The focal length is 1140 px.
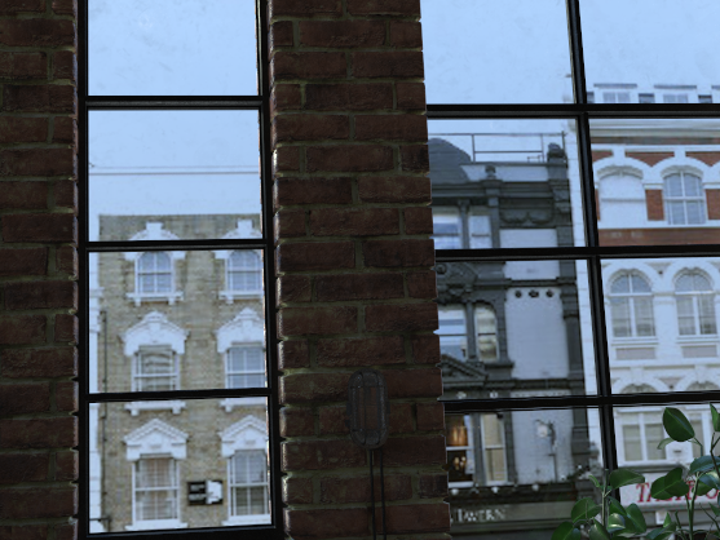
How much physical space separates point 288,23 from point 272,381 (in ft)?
2.42

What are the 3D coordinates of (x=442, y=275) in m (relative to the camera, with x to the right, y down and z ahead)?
(0.19, 0.01, 2.62)

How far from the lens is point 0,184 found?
2189mm

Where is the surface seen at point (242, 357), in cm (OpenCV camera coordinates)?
(-24, 18, 237)

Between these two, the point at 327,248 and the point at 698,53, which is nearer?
the point at 327,248

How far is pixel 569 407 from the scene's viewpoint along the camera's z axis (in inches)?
104

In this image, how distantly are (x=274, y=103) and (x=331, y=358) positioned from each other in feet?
1.75

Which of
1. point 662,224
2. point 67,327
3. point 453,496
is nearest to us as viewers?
point 67,327

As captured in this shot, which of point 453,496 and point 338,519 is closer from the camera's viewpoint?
point 338,519

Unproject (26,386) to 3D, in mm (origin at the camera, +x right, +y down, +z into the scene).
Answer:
(-633, 222, 2146)

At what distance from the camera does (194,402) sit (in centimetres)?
234

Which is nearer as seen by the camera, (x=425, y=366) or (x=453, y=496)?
(x=425, y=366)

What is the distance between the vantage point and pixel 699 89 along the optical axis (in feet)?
9.18

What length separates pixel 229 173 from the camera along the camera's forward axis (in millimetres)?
2418

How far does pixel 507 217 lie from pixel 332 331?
616mm

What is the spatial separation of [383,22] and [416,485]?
95 cm

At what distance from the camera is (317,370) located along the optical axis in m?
2.26

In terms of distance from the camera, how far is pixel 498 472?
2.58 m

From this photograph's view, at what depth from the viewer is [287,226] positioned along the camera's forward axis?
7.48ft

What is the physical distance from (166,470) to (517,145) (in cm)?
111

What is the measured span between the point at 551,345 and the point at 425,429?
1.66 ft

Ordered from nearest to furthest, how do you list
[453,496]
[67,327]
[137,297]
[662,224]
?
[67,327]
[137,297]
[453,496]
[662,224]

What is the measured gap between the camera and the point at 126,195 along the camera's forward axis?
93.5 inches
